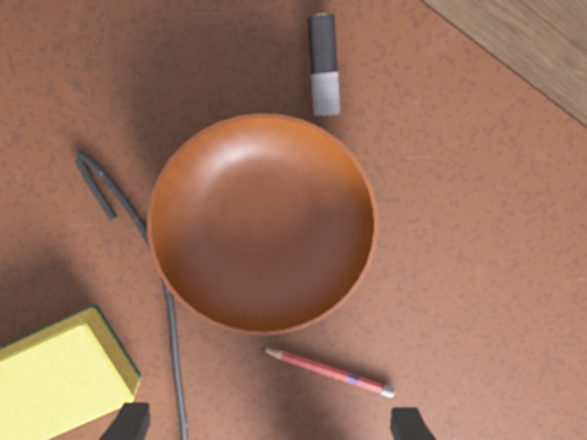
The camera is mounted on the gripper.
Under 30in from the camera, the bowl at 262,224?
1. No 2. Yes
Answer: 2
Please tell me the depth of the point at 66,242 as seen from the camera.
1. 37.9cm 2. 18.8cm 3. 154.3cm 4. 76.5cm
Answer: 1
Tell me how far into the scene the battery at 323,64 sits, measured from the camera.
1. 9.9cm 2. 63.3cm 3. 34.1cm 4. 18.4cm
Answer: 3
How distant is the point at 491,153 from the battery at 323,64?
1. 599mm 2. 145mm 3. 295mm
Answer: 2
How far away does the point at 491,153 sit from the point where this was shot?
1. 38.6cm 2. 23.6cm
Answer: 1
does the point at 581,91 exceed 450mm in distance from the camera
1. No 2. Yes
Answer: 2
